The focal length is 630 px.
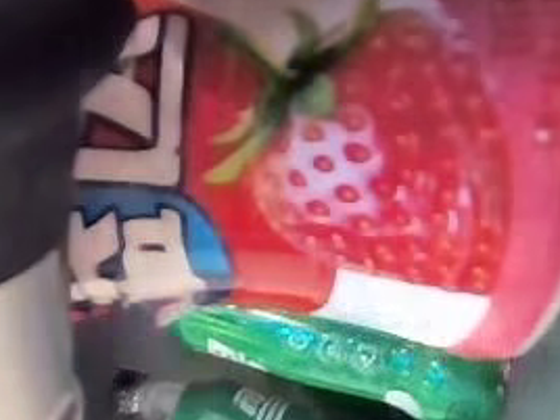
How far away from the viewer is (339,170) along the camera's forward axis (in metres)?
0.083

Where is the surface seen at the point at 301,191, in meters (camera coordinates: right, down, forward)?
(0.003, -0.003, 0.085)

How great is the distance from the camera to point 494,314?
0.293 feet

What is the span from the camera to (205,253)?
8.6 cm

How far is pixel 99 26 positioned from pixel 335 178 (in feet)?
0.124

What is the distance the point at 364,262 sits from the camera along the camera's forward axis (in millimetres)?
88

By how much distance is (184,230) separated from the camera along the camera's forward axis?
8.5cm

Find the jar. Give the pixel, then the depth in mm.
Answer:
[383, 138], 82 mm

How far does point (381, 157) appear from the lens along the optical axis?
82 mm

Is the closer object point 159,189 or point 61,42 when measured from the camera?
point 61,42

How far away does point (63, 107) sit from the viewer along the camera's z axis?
0.059 m

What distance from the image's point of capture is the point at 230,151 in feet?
0.273

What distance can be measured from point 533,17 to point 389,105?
0.063 ft

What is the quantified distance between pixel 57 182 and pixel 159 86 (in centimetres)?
2.1

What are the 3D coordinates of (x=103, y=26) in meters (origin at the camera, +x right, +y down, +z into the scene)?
(-0.017, -0.018, 0.058)

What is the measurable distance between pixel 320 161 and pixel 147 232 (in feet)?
0.082

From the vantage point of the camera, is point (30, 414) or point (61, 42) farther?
point (30, 414)
